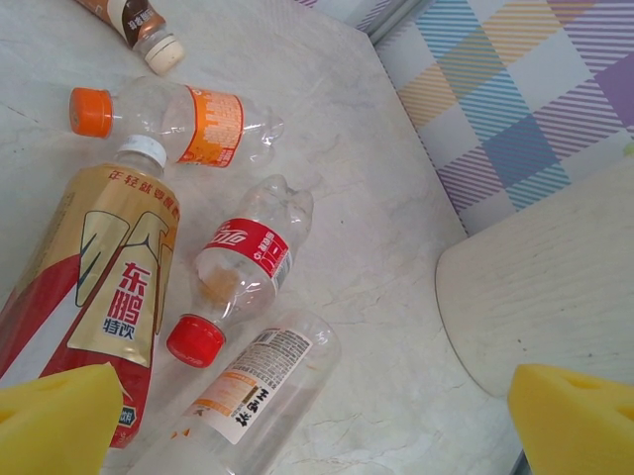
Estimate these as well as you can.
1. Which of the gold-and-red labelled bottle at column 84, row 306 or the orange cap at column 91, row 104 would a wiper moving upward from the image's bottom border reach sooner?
the gold-and-red labelled bottle
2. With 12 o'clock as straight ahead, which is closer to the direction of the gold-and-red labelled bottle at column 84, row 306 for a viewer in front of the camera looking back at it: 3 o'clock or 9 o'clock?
3 o'clock
